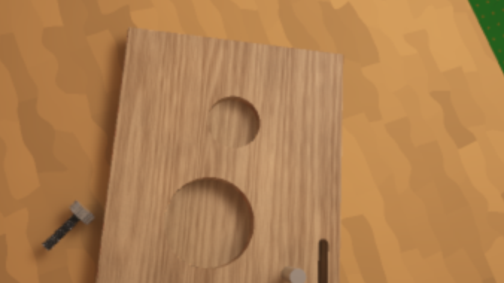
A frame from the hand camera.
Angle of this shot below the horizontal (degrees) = 74°
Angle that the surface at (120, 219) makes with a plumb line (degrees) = 90°
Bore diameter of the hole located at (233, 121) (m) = 0.026 m
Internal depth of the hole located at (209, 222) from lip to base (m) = 0.009 m
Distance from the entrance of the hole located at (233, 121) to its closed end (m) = 0.007 m
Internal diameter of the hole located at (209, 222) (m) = 0.042 m
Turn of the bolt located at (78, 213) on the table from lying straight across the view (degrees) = 47°
